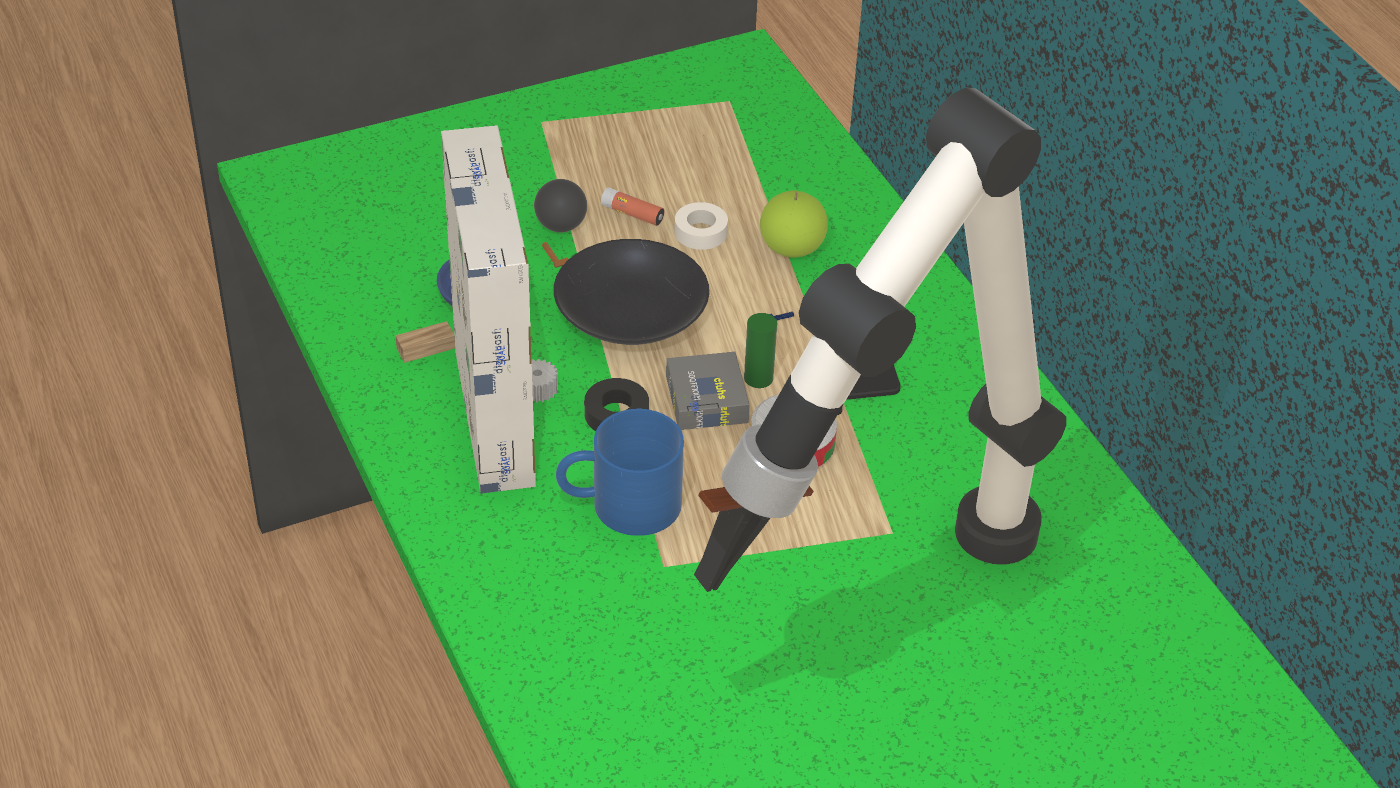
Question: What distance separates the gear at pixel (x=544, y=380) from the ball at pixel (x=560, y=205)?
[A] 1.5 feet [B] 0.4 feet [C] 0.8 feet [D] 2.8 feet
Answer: C

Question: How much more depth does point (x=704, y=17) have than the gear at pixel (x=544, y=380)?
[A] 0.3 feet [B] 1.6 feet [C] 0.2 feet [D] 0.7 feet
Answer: B

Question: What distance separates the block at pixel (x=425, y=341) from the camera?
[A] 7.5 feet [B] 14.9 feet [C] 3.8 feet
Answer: A

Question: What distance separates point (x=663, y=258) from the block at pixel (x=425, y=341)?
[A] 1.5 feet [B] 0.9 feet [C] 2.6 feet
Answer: B

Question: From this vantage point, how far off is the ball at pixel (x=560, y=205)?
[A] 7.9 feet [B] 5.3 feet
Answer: A

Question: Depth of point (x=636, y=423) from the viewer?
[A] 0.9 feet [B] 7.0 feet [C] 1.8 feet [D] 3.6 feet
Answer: B

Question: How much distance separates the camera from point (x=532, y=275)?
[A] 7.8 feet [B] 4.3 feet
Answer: A

